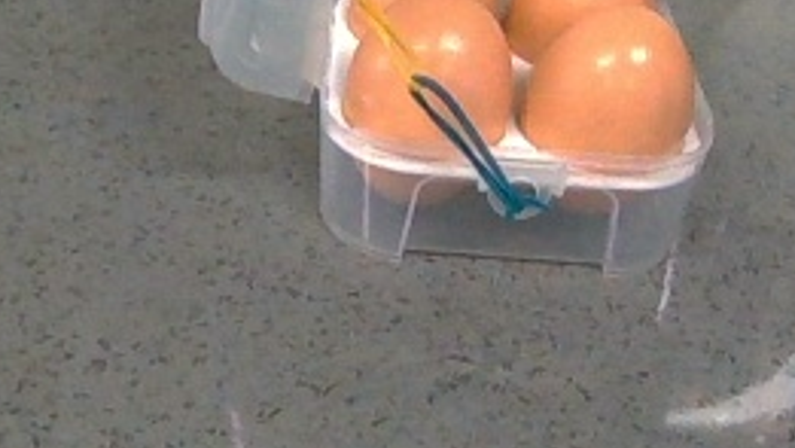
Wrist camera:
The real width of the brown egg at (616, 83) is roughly 40 mm.
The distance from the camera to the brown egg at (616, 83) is 294 mm.
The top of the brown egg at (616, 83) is 61 mm above the table.
